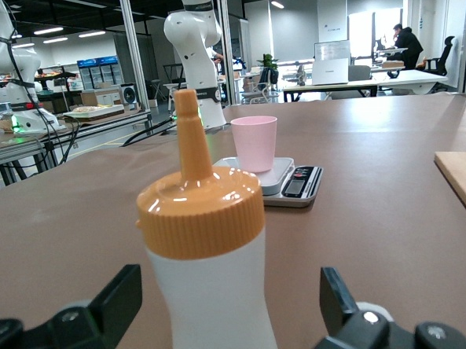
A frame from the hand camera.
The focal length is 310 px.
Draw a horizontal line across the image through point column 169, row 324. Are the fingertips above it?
Yes.
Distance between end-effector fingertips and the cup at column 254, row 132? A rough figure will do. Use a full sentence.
Right now, the cup at column 254, row 132 is 33 cm from the gripper tips.
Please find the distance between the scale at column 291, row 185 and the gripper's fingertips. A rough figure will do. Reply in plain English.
Straight-line range from the fingertips to the scale at column 291, row 185: 33 cm.
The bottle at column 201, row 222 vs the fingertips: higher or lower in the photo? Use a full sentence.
The bottle at column 201, row 222 is higher in the photo.
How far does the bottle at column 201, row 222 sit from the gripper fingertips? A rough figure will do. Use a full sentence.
The bottle at column 201, row 222 lies roughly 7 cm from the fingertips.
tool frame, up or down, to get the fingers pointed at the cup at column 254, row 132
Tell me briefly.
The gripper should go up.
